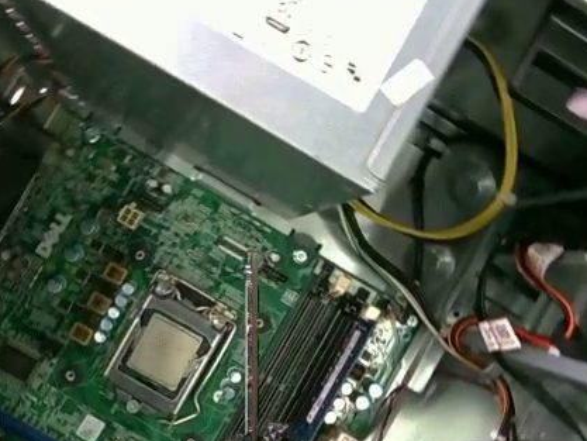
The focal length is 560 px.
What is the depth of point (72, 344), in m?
0.303
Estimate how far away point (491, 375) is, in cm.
28.5
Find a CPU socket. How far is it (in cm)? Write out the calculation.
Position in the image: (180, 331)
Edge pixels: (141, 401), (201, 292)
Span in pixels = √((201 − 141)² + (401 − 292)²) = 124 px
True span ≈ 6.6 cm
Distance from the camera = focal length × true span / span in pixels = 560 × 6.6 / 124 = 29.8 cm
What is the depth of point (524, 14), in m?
0.193
